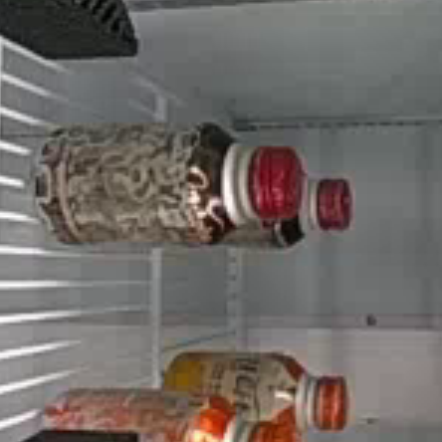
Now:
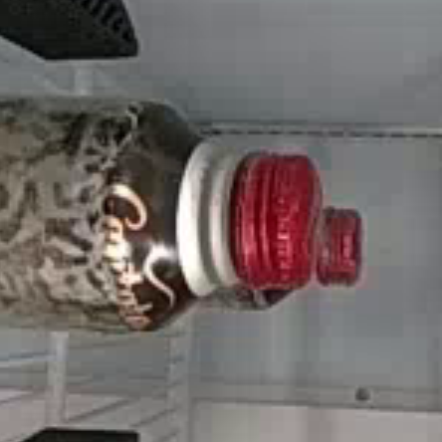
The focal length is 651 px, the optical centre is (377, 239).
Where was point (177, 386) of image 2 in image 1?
[234, 317]
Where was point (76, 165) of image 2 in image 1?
[171, 158]
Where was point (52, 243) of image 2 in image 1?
[162, 197]
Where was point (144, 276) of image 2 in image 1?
[207, 213]
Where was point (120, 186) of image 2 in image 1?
[194, 168]
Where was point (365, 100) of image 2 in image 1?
[354, 101]
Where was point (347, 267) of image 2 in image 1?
[338, 217]
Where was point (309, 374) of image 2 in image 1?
[331, 306]
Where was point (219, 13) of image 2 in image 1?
[244, 58]
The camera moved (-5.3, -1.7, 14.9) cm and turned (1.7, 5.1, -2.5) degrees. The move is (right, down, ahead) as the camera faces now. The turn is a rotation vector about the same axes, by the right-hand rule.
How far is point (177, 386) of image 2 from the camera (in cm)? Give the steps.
Same point in image 1: (234, 317)
Lens distortion: small
Without the rotation = (234, 317) rotated by (-1.7, -5.1, 2.5) degrees = (167, 331)
Parallax in y = 331 - 386 = -55 px
Pixels from centre = 331 - 239 = 92 px
Depth = (focal length × move down - pixels from centre × move ahead) / parallax = (651 × (-1.7) - 92 × 14.9) / (-55) = (-1106.7 - 1370.8) / (-55) = -2477.5 / (-55) = 45.0 cm
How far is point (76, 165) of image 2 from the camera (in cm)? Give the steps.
Same point in image 1: (171, 158)
Lens distortion: small
Without the rotation = (171, 158) rotated by (-1.7, -5.1, 2.5) degrees = (110, 165)
Parallax in x = 110 - 76 = 34 px
Pixels from centre = 110 - 377 = -267 px
Depth = (focal length × move right - pixels from centre × move ahead) / parallax = (651 × (-5.3) - (-267) × 14.9) / 34 = (-3450.3 - (-3978.3)) / 34 = 528 / 34 = 15.5 cm
